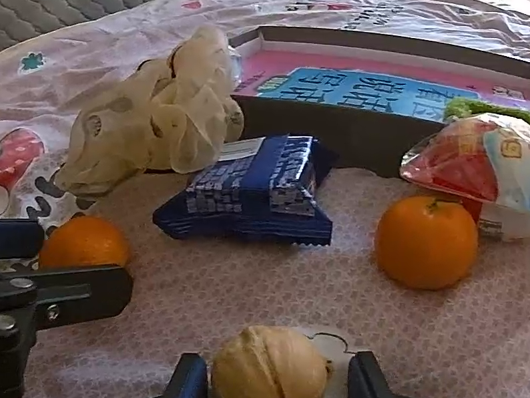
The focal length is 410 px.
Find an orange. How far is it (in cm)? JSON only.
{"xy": [426, 238], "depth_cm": 13.4}
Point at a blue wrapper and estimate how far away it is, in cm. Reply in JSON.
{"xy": [259, 190], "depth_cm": 15.0}
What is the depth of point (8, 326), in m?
0.077
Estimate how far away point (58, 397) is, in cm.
11.7
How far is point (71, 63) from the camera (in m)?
0.421
